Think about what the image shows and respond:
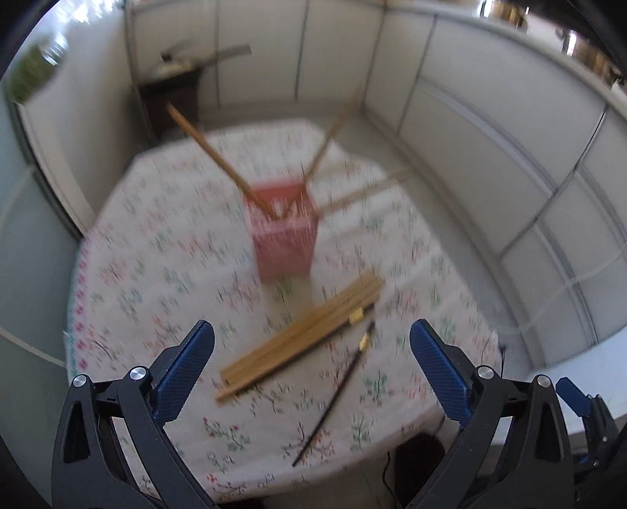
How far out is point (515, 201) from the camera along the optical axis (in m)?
0.52

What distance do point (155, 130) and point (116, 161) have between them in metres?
0.24

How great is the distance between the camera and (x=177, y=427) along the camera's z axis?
0.597 ft

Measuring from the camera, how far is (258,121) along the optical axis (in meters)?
1.06

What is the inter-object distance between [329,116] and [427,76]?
0.62 metres

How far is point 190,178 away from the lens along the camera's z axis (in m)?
0.39

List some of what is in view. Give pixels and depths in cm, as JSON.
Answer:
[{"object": "pink slotted utensil holder", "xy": [282, 231], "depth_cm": 22.8}, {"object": "flowered tablecloth", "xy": [156, 274], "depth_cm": 28.3}, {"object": "single black chopstick", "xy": [336, 391], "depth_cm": 23.5}]

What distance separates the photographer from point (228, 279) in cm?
29.7

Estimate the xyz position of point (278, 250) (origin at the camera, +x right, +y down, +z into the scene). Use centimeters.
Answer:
(-3.7, -0.6, 25.2)

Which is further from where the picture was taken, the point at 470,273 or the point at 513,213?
the point at 470,273

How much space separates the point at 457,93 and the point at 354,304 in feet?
2.75

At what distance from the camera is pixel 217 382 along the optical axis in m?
0.22

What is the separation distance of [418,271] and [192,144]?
20.34 inches

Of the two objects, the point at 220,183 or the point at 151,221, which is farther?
the point at 220,183

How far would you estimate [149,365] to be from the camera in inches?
8.50

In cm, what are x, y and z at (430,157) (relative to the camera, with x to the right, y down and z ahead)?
(48.0, -40.3, 84.5)

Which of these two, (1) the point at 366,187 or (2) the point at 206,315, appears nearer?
(2) the point at 206,315

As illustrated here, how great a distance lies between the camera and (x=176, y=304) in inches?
10.45
